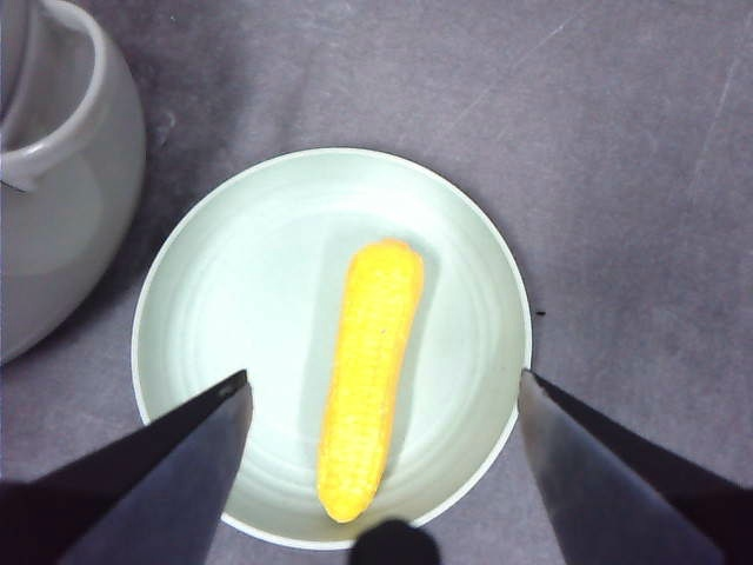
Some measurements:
does the corn sit within 4 centimeters of the gripper's straight-ahead line? Write 1 for yes and 0 for no.
Answer:
1
Say right or left: where is the plate at pixel x=241, y=293 relative to the gripper jaws in the photo?
Answer:
left
